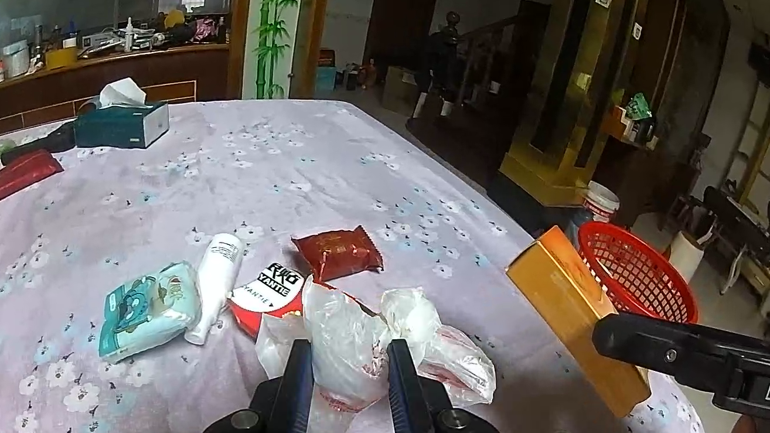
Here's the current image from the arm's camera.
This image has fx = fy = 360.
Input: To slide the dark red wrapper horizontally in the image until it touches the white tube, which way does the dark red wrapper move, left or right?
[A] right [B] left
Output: B
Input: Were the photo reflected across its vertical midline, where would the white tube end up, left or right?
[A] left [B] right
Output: B
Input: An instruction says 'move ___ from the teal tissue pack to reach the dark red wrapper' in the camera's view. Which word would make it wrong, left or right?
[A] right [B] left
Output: B
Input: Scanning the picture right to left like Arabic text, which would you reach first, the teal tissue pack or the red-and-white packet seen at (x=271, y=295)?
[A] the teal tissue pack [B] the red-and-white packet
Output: B
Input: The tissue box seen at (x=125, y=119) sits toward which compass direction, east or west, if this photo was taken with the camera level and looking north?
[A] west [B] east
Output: A
